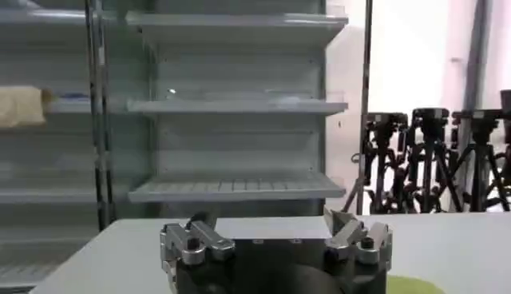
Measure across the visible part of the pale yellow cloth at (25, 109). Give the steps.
Actual span ≈ 14.6 cm
Edges: (25, 86), (25, 125)
Span in pixels = 125 - 86 = 39 px
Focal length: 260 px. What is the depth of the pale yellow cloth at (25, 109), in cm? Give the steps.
Distance = focal length * actual span / span in pixels = 260 * 14.6 / 39 = 97.3 cm
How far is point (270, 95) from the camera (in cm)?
145.1
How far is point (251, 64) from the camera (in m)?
1.424
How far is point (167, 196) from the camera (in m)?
1.077
